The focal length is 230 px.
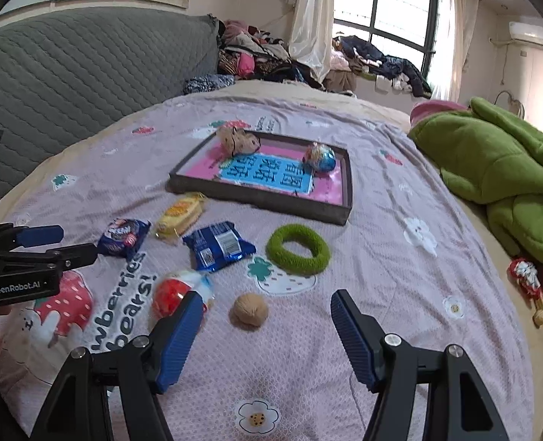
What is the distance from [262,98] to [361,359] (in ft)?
3.15

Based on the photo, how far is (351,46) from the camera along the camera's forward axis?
85.97 inches

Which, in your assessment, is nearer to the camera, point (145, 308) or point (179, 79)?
point (145, 308)

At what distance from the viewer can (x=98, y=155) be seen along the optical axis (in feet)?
1.51

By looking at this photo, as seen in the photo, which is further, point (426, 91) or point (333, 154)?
point (426, 91)

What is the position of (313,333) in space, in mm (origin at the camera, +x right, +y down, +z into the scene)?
(40, 105, 197)

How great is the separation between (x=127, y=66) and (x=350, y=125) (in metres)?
0.96

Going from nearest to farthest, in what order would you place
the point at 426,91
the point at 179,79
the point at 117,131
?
the point at 117,131, the point at 179,79, the point at 426,91

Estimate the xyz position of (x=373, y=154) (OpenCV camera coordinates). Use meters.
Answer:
(0.266, -0.175, 0.555)

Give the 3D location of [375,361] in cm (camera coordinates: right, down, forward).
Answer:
(3.7, 4.8, 6.4)

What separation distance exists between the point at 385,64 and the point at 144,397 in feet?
10.49

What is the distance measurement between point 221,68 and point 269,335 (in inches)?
74.31

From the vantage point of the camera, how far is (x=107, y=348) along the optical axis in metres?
0.15

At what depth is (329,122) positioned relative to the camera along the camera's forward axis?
71.9cm

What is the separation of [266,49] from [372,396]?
2.35 meters

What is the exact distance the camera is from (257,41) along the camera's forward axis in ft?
5.28

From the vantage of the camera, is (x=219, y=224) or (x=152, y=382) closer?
(x=152, y=382)

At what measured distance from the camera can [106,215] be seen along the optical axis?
0.990 feet

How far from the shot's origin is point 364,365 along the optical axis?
2.65 inches

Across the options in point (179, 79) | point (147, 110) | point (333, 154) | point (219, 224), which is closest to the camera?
point (219, 224)

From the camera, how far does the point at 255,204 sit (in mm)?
362

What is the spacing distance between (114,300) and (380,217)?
0.40m

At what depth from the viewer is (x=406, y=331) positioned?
19.9cm
